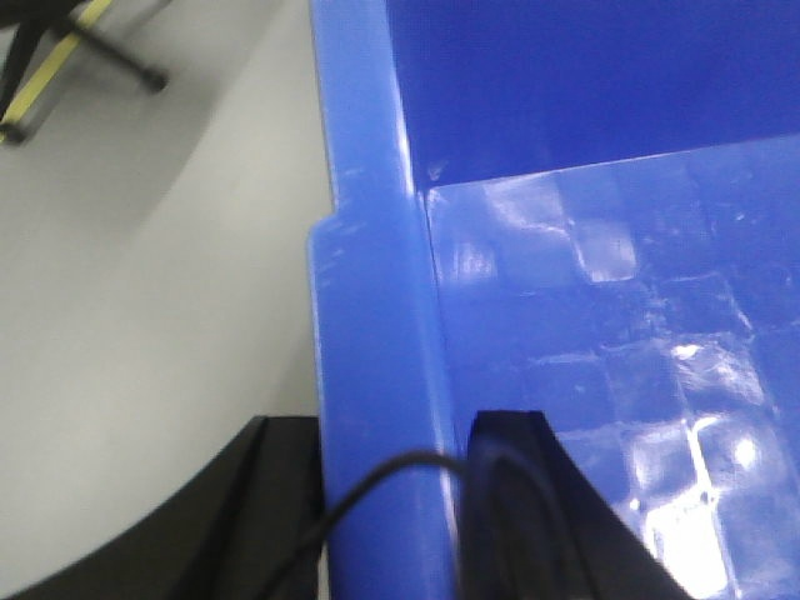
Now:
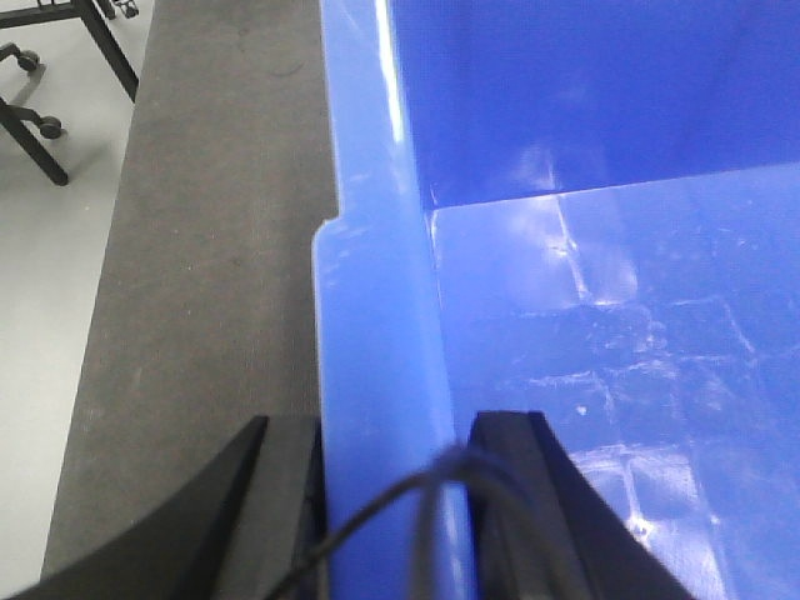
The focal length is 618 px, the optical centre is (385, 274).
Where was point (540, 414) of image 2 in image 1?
on the gripper
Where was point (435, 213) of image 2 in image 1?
[432, 191]
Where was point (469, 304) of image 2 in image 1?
[469, 295]
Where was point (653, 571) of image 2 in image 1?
on the gripper
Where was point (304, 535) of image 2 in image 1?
on the gripper
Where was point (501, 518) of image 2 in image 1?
on the gripper
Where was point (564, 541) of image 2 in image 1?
on the gripper
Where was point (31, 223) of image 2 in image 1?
out of view
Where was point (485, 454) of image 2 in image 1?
on the gripper
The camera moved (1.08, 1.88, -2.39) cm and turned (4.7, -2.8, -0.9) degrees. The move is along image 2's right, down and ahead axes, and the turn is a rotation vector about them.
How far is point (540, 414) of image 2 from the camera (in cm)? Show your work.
In image 1: it moves with the camera, so can't triangulate
Depth by eye ≈ 10.2 cm
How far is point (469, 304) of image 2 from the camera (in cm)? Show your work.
In image 1: (469, 295)
Lens distortion: small
With the camera's turn undone = (469, 295) rotated by (-4.7, 2.8, 0.9) degrees = (500, 348)
Parallax in y = 348 - 304 = 44 px
Pixels from centre = 348 - 274 = 74 px
Depth = (focal length × move down - pixels from centre × move ahead) / parallax = (618 × 1.88 - 74 × (-2.39)) / 44 = (1161.84 - (-176.86)) / 44 = 1338.7 / 44 = 30.4 cm
